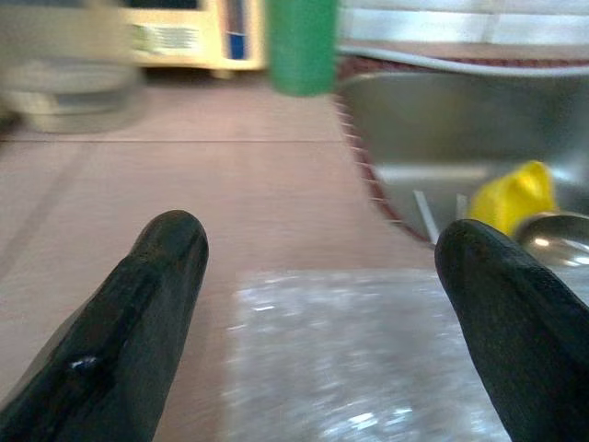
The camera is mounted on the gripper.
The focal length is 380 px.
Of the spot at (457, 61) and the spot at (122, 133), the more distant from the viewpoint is the spot at (457, 61).
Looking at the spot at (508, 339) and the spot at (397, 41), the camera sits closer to the spot at (508, 339).
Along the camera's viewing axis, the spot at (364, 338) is 0.128 m out.
